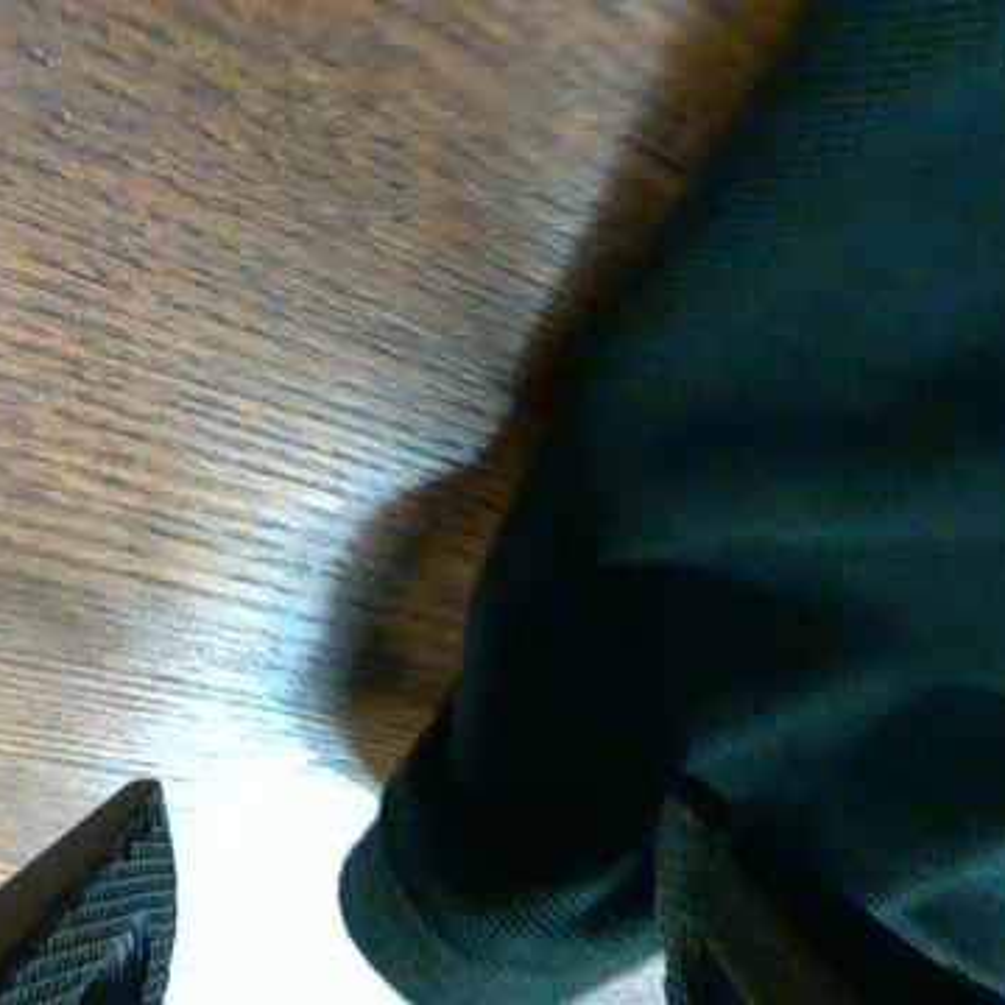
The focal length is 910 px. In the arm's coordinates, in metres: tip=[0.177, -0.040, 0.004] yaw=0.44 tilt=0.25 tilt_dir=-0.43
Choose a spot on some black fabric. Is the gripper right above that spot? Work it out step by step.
Black fabric: at (894, 596)
Where the gripper would land: (389, 683)
Offset right in the picture ~ 0.059 m
Offset up in the picture ~ 0.013 m
Picture right, in the arm's axes = (cos(yaw), sin(yaw)) = (cos(0.44), sin(0.44)) = (0.905, 0.426)
Picture up, in the arm's axes = (-sin(yaw), cos(yaw)) = (-0.426, 0.905)
Move = offset right * picture right + offset up * picture up = 0.059 * (0.905, 0.426) + 0.013 * (-0.426, 0.905) = (0.048, 0.037) m
Target = tip + move = (0.177, -0.040) + (0.048, 0.037) = (0.225, -0.003) m
Distance to move = sqrt(0.048**2 + 0.037**2) = 0.061 m
Lined up (within 0.02 m)? 0.061 >= 0.02, so no
